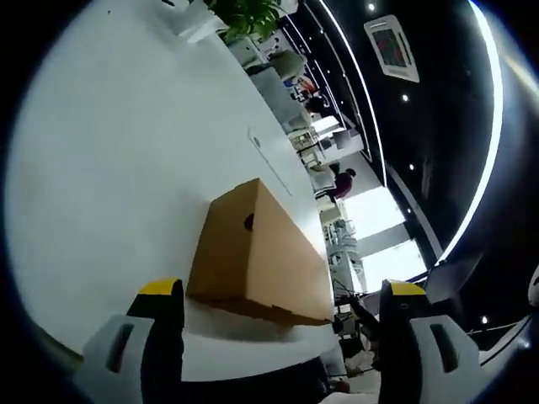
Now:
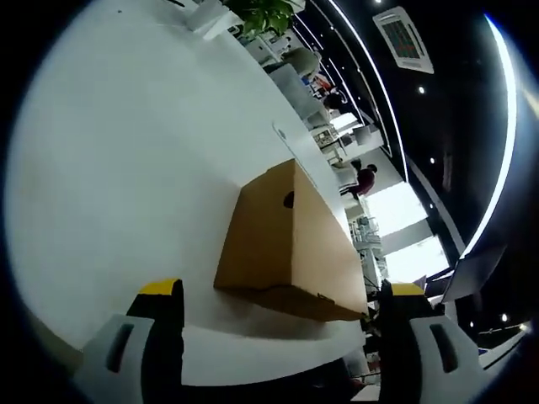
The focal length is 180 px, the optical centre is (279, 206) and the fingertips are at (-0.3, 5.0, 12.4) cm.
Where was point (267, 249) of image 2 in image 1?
[231, 266]
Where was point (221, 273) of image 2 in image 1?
[192, 282]
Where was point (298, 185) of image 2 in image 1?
[259, 206]
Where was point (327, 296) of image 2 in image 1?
[282, 307]
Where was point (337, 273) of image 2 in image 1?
[296, 283]
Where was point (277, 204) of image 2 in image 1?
[239, 223]
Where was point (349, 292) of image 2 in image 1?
[309, 301]
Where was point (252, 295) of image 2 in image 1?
[215, 303]
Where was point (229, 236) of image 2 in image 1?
[199, 248]
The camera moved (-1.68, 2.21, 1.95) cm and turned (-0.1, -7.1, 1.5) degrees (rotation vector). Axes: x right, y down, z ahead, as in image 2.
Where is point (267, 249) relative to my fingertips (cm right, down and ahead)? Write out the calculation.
Same point in image 1: (231, 266)
Lens distortion: too large to triangulate
Depth ≈ 14.6 cm
Right of the camera = (x - centre x) · depth / focal length = (267 - 279) · 14.6 / 180 = -1.0 cm
Down from the camera = (y - centre y) · depth / focal length = (249 - 206) · 14.6 / 180 = 3.5 cm
From the fingertips = (right, down, depth) - fingertips = (-1.0, 3.5, 14.6) - (-0.3, 5.0, 12.4) = (-0.7, -1.5, 2.2) cm
Between the fingers? no
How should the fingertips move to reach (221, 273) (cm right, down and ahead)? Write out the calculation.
Same point in image 1: (192, 282)
Lens distortion: too large to triangulate
Depth ≈ 16.6 cm
Right of the camera ≈ -5.8 cm
Down from the camera ≈ 6.8 cm
From the fingertips = (right, down, depth) - fingertips = (-5.8, 6.8, 16.6) - (-0.3, 5.0, 12.4) = (-5.5, 1.8, 4.2) cm
Between the fingers? no
